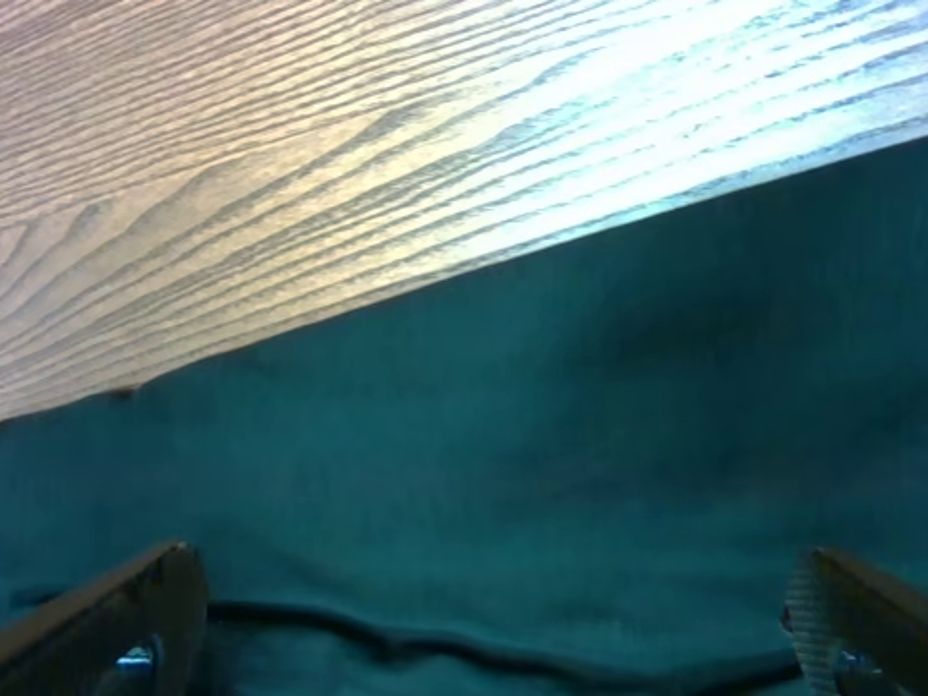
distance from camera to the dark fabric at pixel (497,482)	270 millimeters
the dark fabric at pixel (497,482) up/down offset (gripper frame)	down: 95 millimeters
